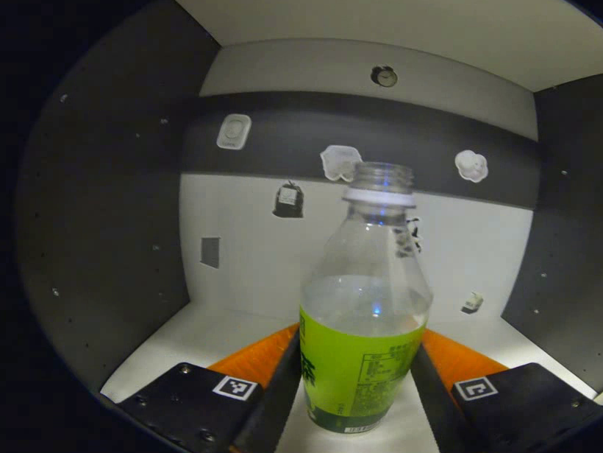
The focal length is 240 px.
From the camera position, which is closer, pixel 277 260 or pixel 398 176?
pixel 398 176

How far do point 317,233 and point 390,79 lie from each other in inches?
8.80

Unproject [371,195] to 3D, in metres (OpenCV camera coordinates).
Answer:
(0.028, -0.014, 0.092)

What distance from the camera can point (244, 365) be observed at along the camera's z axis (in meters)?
0.093

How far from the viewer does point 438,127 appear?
0.216 meters

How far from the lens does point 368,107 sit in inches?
8.72

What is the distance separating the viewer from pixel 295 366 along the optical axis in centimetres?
11.0

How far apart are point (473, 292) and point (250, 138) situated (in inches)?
14.42

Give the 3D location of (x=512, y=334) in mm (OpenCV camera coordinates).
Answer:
(284, 182, 198)

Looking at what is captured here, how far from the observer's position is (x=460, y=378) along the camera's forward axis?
0.202 feet

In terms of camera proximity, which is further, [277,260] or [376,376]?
[277,260]

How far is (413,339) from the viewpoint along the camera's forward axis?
8.5 centimetres

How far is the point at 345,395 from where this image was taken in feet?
0.293

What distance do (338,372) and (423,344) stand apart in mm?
52

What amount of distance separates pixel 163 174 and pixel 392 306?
26.7 centimetres

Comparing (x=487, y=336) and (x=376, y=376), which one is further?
(x=487, y=336)

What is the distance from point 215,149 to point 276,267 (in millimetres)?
169

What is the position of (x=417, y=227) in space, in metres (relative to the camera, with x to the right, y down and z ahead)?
(0.130, 0.002, 0.242)

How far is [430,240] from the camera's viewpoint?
24.4 cm

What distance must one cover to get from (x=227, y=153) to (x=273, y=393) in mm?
250

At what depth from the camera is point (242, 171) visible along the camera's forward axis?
0.249 metres
